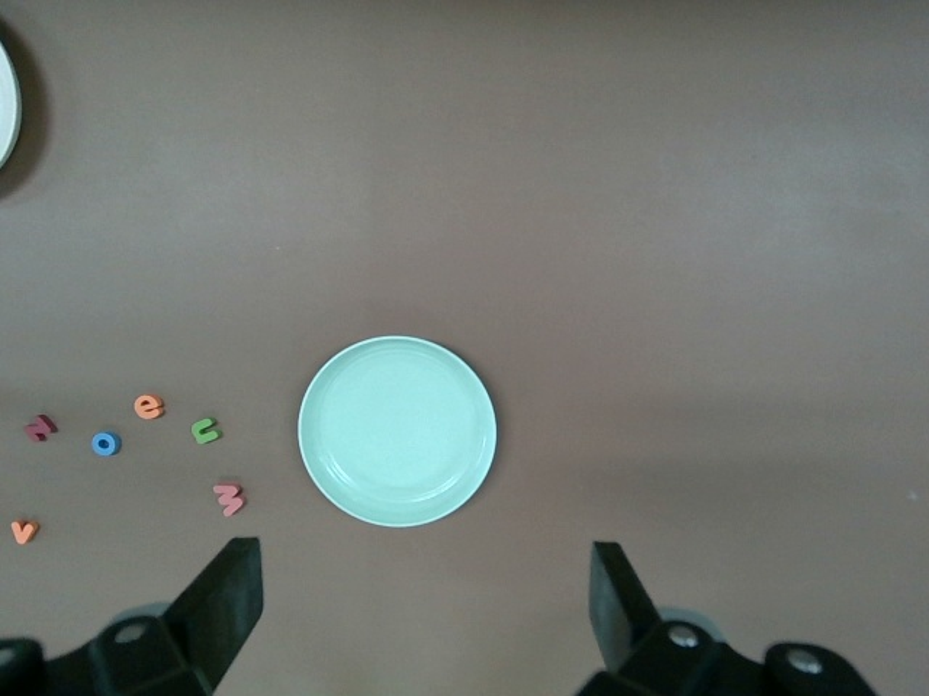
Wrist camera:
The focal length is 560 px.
Q: Any idea how wide the mint-green plate is?
[A] 20 centimeters [B] 9 centimeters
A: A
Q: Distance of the mint-green plate from the lens?
[A] 31 centimeters [B] 108 centimeters [C] 58 centimeters
A: C
